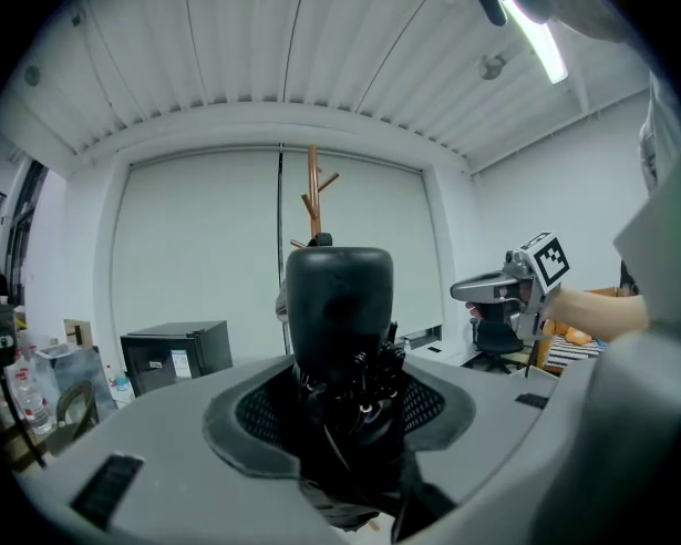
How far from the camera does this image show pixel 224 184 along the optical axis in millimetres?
1192

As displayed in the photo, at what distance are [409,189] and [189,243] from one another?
225.3 centimetres

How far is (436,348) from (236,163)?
2778 mm

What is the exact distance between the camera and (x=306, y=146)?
1422 millimetres

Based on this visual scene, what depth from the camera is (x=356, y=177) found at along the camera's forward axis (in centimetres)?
156.4

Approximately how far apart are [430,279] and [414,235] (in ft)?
1.706

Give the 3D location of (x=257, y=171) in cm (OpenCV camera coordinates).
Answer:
(-75.2, -91.9, 128.9)

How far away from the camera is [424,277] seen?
1.693 m

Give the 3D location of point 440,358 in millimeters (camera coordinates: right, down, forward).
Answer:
(1016, 880, 1447)

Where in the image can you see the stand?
[313, 199]

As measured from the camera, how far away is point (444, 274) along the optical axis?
171.4cm

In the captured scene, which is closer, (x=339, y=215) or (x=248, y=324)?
(x=248, y=324)

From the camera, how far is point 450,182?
5.797 ft

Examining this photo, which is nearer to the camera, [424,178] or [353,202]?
[353,202]

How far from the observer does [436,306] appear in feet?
5.636

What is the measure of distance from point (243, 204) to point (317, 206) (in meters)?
1.096

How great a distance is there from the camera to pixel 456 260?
63.86 inches

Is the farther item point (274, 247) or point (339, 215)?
point (339, 215)
